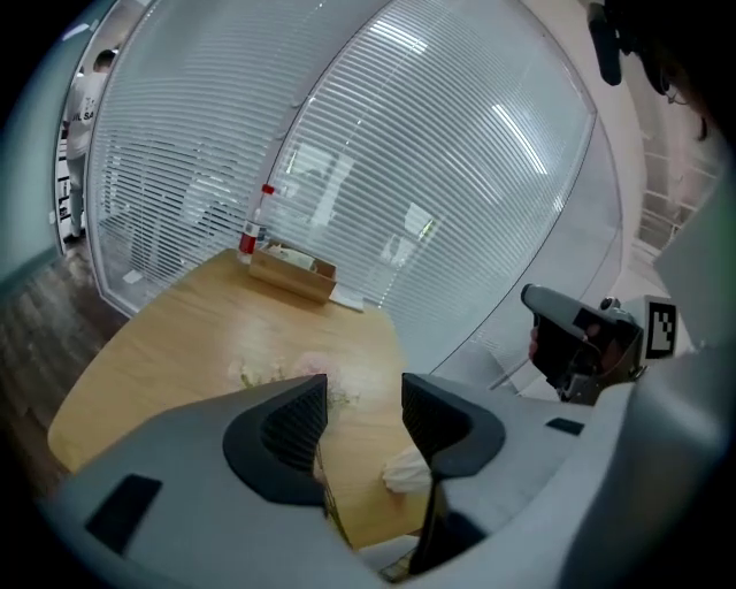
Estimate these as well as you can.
Question: How far do you reckon the point at (297, 184) is from the point at (312, 281)?
A: 0.167 m B: 0.280 m C: 0.059 m D: 0.099 m
Answer: B

Question: How far do you reckon the point at (322, 311) is from the point at (283, 434)?
A: 0.203 m B: 0.854 m C: 0.416 m
Answer: C

Question: How far do you reckon the point at (466, 155) is from the point at (501, 230)?
A: 0.181 m B: 0.316 m
Answer: B

Question: distance from camera to the point at (501, 230)?
A: 0.555 m B: 0.273 m C: 1.131 m
Answer: A

Question: Report the depth value at the point at (344, 404).
A: 0.276 m B: 0.557 m
Answer: A

Question: How far off is the point at (466, 155) from whoever took this picture?
A: 0.262 m B: 0.419 m
Answer: B

Question: checking depth order, the point at (322, 311) or the point at (283, 434) nearer the camera?
A: the point at (322, 311) B: the point at (283, 434)
Answer: B

